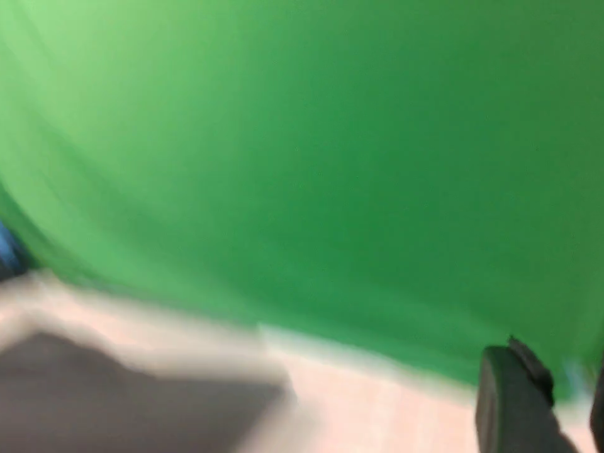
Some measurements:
Q: Is the surface at column 9, row 77 more than 2000 mm from where the picture was taken? Reply YES or NO.
A: NO.
Q: Of the surface at column 525, row 224 and the surface at column 151, row 181, is the latter farther from the camera? Reply YES or NO.
A: YES.
Q: Depth estimate for the surface at column 162, row 251, please. [millimetres] Tell me briefly.
A: Somewhere near 800 mm.
Q: What distance separates the surface at column 296, row 77 from the camera? [millimetres] Tell me briefly.
A: 698 mm or so.
Q: I want to know how far the surface at column 338, row 61 is from the camera. [millimetres] Tell me briefly.
A: 676 mm or so.
